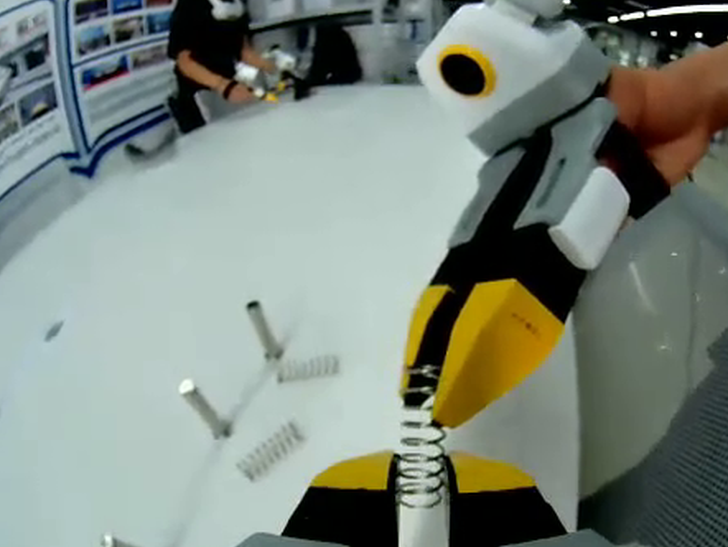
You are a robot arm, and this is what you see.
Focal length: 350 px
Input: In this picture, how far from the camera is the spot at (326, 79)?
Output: 211.1 centimetres or so.
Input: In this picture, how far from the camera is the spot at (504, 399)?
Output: 22.6 centimetres or so.
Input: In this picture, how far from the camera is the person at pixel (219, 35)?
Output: 107.5 centimetres or so.
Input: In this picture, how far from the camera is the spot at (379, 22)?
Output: 175.1 centimetres or so.
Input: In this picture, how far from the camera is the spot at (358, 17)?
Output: 197.9 centimetres or so.
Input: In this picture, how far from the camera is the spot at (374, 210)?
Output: 46.4 centimetres or so.
